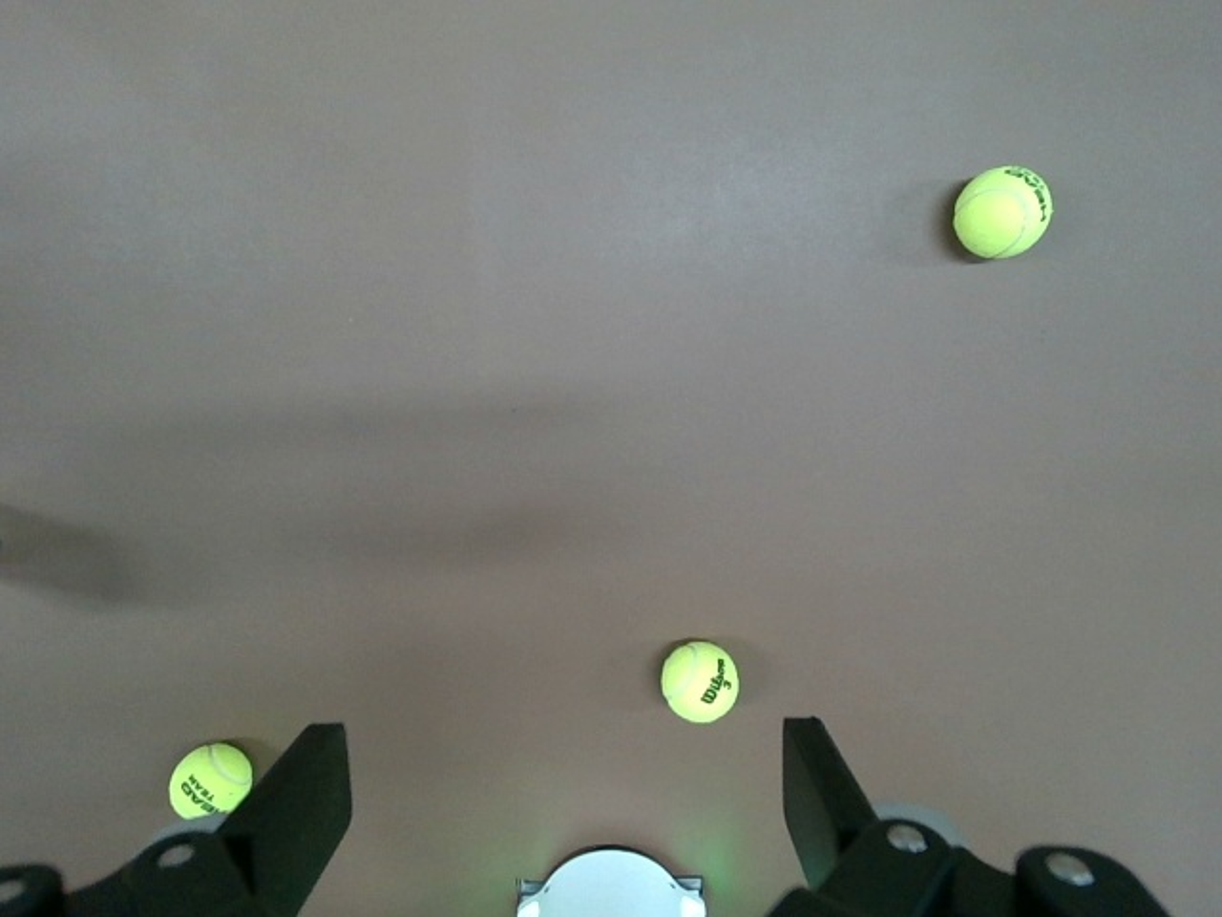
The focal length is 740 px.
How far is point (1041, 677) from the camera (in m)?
0.69
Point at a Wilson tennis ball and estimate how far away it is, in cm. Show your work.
Position in the image: (1003, 209)
Endpoints: (983, 173), (1022, 251)
Apparent span = √((1022 − 983)² + (251 − 173)²) = 87 px
True span ≈ 6.6 cm
Depth = focal length × true span / apparent span = 740 × 6.6 / 87 = 56.1 cm
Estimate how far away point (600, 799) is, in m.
0.73
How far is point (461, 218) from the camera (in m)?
0.59
